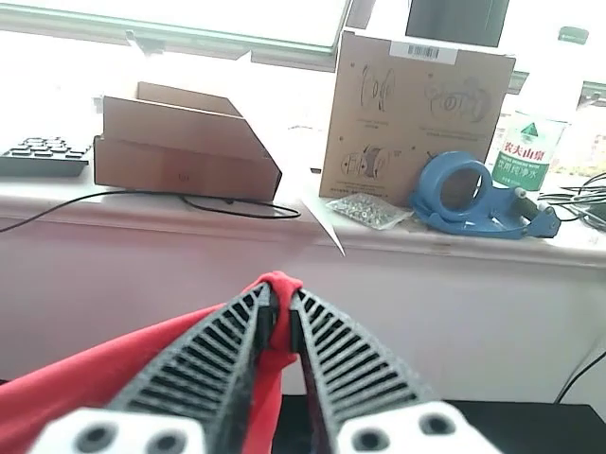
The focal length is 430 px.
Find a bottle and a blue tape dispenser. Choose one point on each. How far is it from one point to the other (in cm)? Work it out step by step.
Bottle: pixel (550, 94), depth ≈ 48.4 cm
Blue tape dispenser: pixel (499, 212), depth ≈ 49.6 cm
Offset in the image plane ≈ 14.3 cm
Depth offset = 49.6 − 48.4 = 1.2 cm
Total distance = √(offset in the image plane² + depth offset²) = √(14.3² + 1.2²) = 14.4 cm
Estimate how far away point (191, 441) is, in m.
0.07
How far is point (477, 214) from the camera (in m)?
0.48
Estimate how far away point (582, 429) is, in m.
0.58
